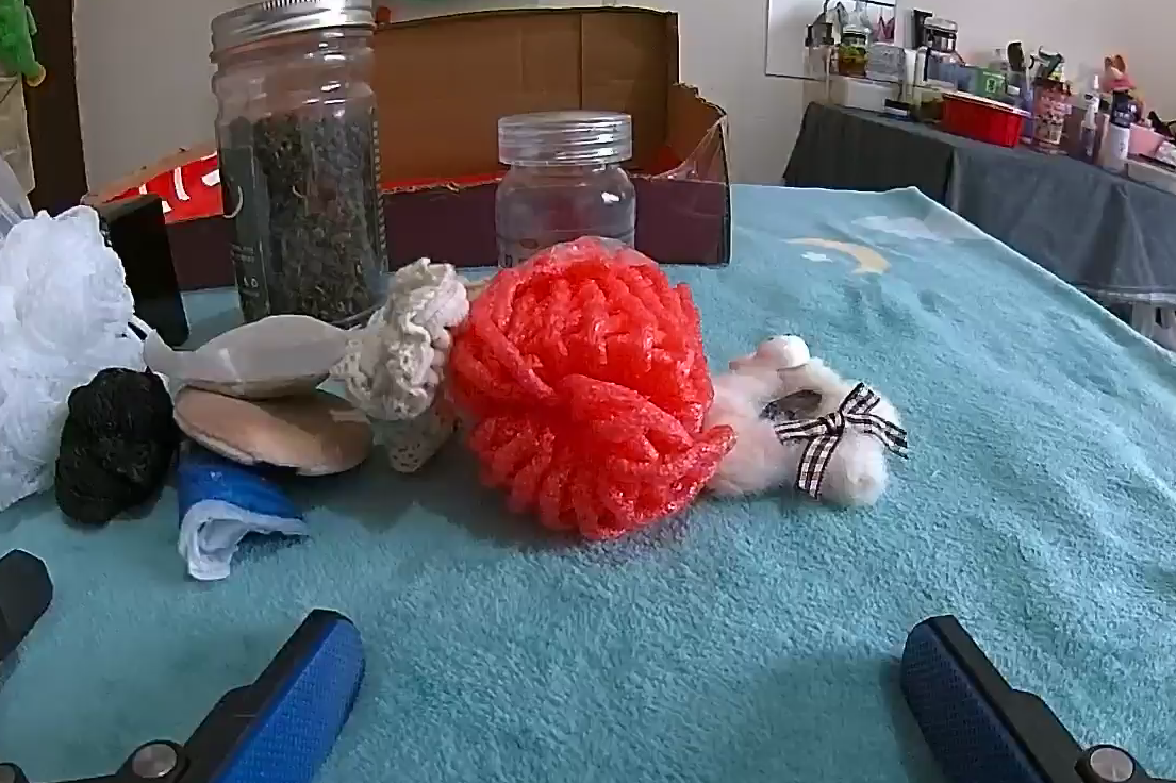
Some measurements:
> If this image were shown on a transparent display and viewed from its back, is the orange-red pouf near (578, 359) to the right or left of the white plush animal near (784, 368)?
Right.
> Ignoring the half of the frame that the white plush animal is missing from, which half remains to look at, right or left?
Right.
